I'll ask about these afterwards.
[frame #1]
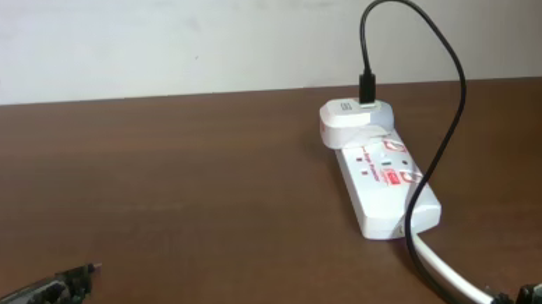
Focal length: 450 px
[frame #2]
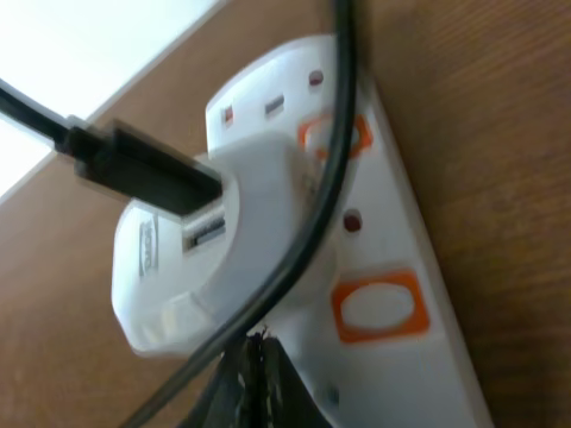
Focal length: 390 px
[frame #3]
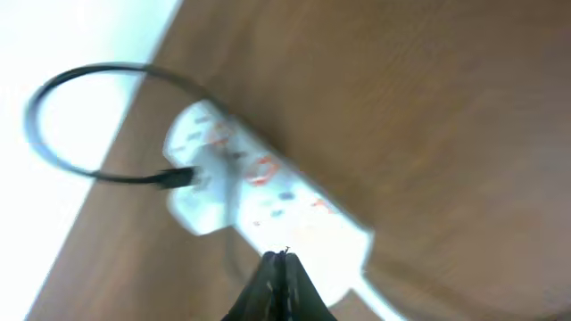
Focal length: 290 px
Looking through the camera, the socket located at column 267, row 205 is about 23.8 centimetres away.
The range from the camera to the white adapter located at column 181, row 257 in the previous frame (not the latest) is 9.8 centimetres.
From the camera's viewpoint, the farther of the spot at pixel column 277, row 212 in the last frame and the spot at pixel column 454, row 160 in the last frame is the spot at pixel column 277, row 212 in the last frame.
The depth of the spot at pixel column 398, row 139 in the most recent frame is 20.9 centimetres.
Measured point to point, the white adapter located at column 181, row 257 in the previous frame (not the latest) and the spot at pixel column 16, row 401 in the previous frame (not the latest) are 24.7 centimetres apart.
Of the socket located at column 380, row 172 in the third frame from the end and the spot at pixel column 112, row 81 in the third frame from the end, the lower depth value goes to the socket located at column 380, row 172 in the third frame from the end.
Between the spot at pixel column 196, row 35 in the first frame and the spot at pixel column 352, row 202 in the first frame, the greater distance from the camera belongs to the spot at pixel column 196, row 35 in the first frame.
